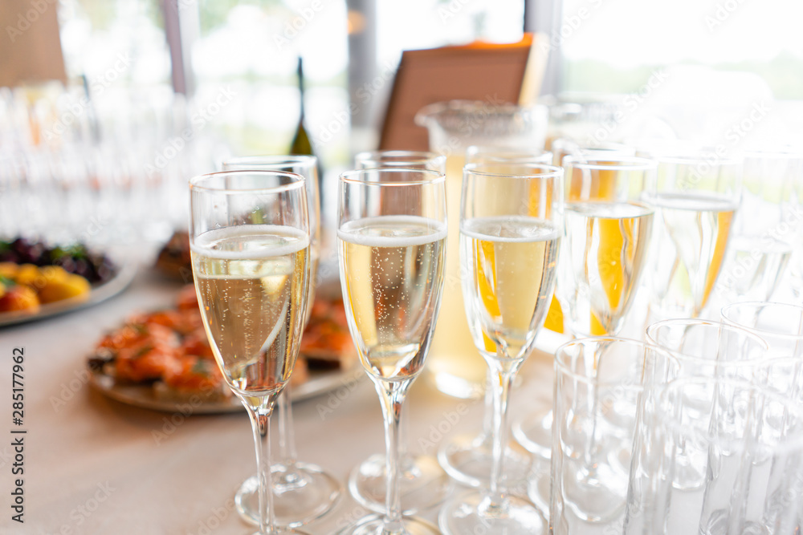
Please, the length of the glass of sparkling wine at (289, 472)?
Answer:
25.0 cm
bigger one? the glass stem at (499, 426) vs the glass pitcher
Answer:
The glass pitcher
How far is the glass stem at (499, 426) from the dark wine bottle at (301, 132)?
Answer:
57.4 cm
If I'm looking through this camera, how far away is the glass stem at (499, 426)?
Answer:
50.2 cm
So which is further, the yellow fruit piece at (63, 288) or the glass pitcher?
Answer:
The yellow fruit piece
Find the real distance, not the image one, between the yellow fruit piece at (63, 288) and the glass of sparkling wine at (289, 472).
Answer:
34.7 cm
